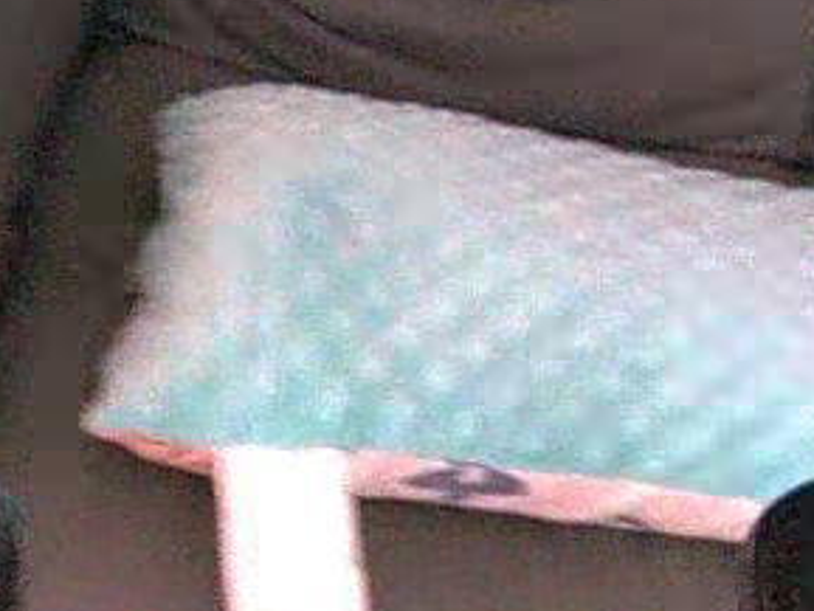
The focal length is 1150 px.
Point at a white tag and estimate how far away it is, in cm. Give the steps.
Position in the image: (288, 522)
Opposite edges: (221, 546), (359, 535)
Span in the image = √((359 − 221)² + (546 − 535)²) = 138 px
True span ≈ 4.8 cm
Depth = focal length × true span ÷ span in the image = 1150 × 4.8 ÷ 138 = 40.0 cm
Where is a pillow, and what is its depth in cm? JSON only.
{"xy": [525, 322], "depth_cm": 43.0}
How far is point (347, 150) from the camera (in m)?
0.466
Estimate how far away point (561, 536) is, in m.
0.462
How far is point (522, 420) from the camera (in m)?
0.423
